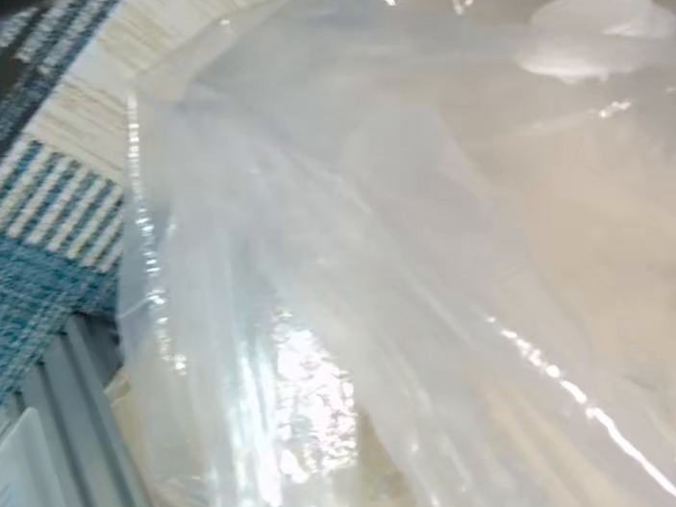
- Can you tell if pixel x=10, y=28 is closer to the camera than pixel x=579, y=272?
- No
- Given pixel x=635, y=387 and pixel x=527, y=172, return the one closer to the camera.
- Pixel x=635, y=387
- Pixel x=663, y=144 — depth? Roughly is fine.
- 294 millimeters
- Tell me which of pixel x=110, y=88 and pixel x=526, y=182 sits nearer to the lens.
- Pixel x=526, y=182
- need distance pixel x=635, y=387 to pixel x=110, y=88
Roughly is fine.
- 425 millimeters
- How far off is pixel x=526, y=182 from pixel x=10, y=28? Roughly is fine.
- 350 millimeters
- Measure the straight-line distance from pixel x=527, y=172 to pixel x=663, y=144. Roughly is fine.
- 76 millimeters
